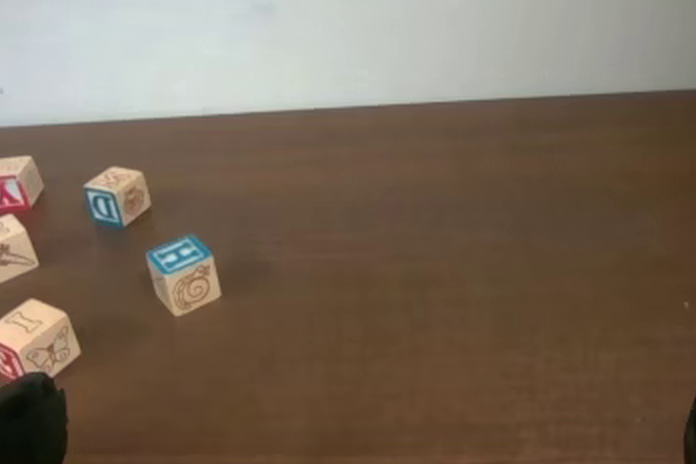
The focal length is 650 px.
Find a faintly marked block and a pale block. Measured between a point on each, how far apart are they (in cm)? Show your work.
Faintly marked block: at (181, 263), depth ≈ 36.9 cm
Pale block: at (3, 247), depth ≈ 40.4 cm
Offset across the image ≈ 12.3 cm
Depth offset = 40.4 − 36.9 = 3.5 cm
Straight-line distance = √(offset across the image² + depth offset²) = √(12.3² + 3.5²) = 12.8 cm
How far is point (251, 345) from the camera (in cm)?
35.2
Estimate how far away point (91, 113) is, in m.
0.633
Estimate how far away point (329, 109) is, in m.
0.627
